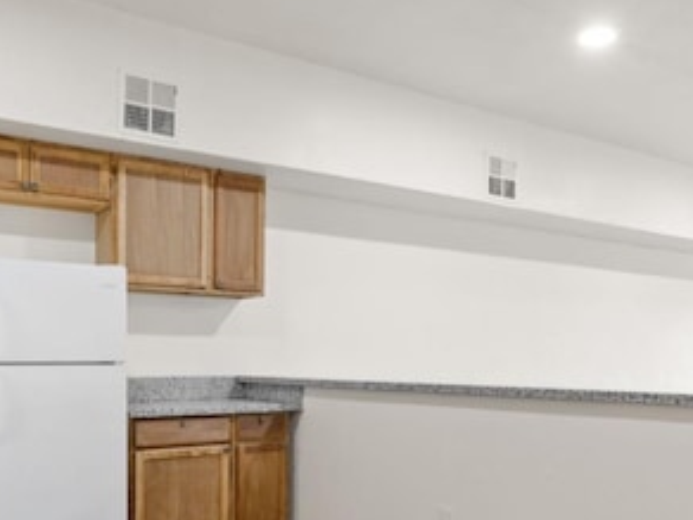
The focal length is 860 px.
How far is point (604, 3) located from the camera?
14.2 ft

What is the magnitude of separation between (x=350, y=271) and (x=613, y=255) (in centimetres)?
309

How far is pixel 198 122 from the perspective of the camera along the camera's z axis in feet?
15.6

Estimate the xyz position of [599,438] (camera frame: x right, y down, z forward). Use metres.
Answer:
(1.01, 0.71, 3.36)

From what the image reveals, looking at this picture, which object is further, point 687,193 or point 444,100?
point 687,193

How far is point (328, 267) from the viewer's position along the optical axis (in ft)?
19.4

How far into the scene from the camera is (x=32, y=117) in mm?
4194

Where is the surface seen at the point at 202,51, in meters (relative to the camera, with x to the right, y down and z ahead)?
(-0.78, -1.12, 4.83)

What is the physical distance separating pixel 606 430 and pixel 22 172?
3.05 metres

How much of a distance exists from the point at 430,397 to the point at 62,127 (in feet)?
7.28

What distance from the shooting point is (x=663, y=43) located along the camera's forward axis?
4837mm

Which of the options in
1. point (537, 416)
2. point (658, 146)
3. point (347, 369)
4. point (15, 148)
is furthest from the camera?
point (658, 146)

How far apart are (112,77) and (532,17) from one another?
215cm

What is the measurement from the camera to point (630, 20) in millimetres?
4519

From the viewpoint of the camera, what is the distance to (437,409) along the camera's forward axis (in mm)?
4115

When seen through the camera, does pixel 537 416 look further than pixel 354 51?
No

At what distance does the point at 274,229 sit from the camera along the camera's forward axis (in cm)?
563

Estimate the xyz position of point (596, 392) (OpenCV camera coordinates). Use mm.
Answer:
(1003, 535, 3408)

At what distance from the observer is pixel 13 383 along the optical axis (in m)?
3.86

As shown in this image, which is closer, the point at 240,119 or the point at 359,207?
the point at 240,119

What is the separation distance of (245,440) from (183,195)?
141 centimetres

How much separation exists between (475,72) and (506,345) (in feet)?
8.00

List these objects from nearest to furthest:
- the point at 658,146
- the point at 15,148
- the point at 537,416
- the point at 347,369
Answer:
the point at 537,416 → the point at 15,148 → the point at 347,369 → the point at 658,146
